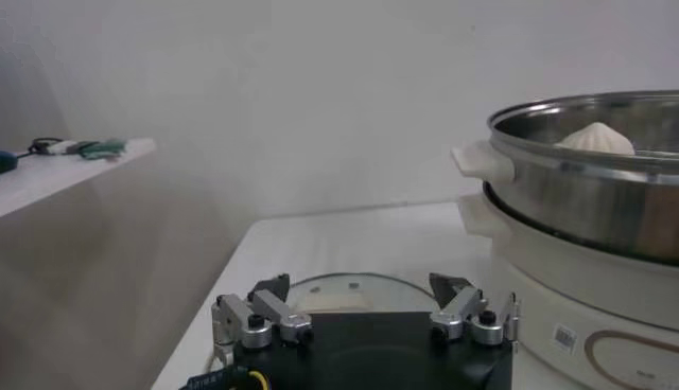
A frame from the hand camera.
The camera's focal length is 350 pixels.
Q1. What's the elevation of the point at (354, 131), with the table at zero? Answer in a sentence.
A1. Its height is 162 mm.

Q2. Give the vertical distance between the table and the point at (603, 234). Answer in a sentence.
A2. It's 159 mm up.

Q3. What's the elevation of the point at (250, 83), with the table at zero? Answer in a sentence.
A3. It's 273 mm up.

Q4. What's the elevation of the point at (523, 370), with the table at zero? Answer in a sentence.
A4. It's 0 mm up.

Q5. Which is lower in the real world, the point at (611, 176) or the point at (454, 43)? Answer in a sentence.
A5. It's the point at (611, 176).

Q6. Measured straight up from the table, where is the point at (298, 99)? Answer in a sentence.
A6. Its height is 234 mm.

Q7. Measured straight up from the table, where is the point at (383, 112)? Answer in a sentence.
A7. It's 191 mm up.

